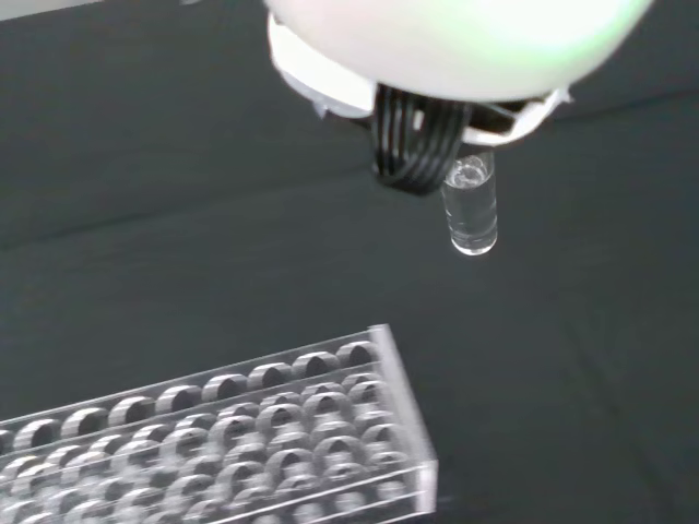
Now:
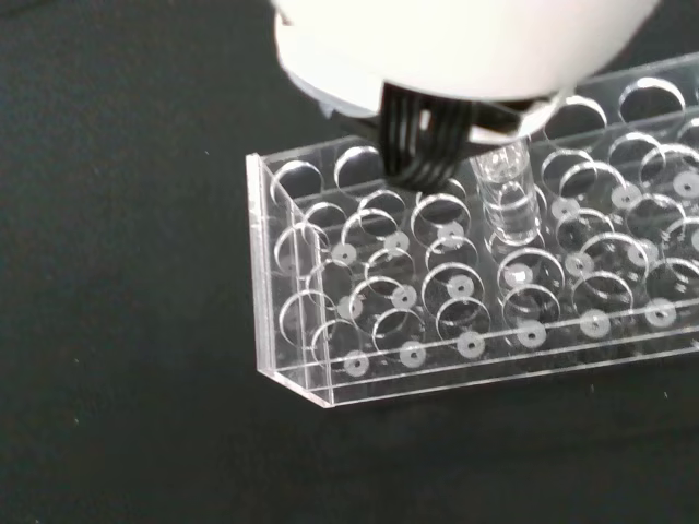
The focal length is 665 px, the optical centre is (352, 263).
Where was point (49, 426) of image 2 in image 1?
out of view
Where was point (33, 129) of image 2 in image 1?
out of view
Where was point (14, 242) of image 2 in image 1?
out of view
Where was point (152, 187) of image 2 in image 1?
out of view
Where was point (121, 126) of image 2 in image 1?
out of view
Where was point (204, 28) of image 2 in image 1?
out of view
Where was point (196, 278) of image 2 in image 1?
out of view
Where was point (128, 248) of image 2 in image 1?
out of view
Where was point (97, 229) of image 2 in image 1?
out of view
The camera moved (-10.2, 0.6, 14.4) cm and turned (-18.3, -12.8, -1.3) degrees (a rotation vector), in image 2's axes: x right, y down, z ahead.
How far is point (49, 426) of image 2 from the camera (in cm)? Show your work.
Match in image 1: out of view, so can't triangulate
Depth ≈ 30.3 cm
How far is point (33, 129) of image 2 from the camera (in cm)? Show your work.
Match in image 1: out of view, so can't triangulate
Depth ≈ 36.7 cm
